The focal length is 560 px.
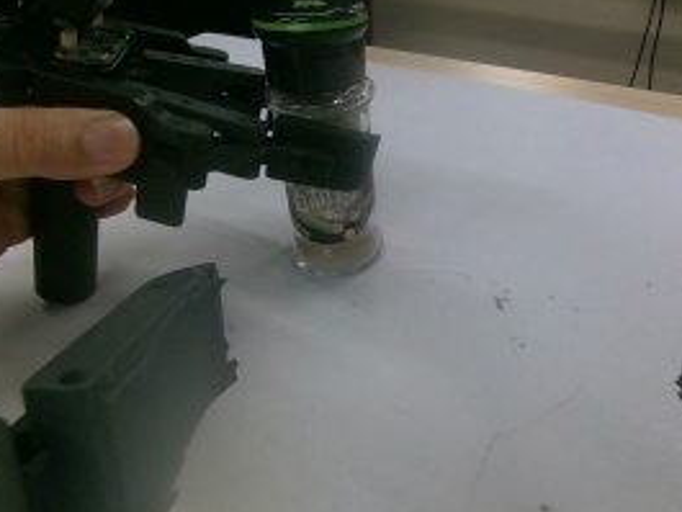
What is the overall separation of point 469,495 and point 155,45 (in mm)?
205

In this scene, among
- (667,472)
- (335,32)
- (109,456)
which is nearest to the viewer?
(109,456)

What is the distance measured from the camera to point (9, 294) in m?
0.26

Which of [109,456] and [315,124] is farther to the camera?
[315,124]

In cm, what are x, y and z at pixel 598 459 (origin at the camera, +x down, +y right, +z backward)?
(6.1, 7.7, -16.0)

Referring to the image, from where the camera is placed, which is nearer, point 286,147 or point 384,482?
point 384,482

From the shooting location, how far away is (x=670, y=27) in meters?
1.23

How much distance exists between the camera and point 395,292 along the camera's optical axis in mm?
234

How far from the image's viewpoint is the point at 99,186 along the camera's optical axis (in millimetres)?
214

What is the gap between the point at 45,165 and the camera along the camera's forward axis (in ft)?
0.57

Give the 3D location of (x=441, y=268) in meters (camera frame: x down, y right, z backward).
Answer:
(0.006, 0.045, -0.243)

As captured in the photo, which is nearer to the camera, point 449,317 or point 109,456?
point 109,456

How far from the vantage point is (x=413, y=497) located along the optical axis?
159mm

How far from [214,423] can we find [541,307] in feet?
0.42

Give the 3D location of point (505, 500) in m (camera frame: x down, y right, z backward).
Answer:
(0.069, 0.047, -0.154)

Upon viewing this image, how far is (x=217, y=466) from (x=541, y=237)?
169 mm

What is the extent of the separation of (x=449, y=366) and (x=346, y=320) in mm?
47

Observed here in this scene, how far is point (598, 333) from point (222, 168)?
0.15m

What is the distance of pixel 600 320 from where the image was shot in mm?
206

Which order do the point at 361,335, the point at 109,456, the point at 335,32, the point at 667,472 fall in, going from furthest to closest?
the point at 361,335
the point at 335,32
the point at 667,472
the point at 109,456

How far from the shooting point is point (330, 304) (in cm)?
23.3

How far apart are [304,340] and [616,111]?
0.28m

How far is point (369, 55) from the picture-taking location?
0.58 meters
